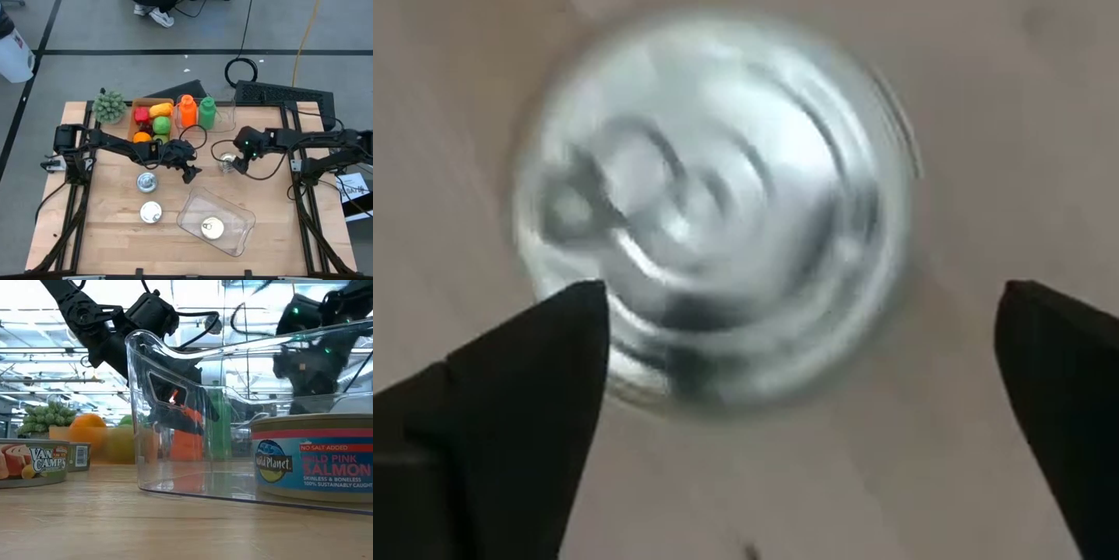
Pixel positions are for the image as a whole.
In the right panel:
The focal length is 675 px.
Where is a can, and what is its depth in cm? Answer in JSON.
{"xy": [715, 208], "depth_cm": 17.3}
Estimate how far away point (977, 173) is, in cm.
16.3
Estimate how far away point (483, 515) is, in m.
0.07
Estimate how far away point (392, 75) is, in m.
0.19
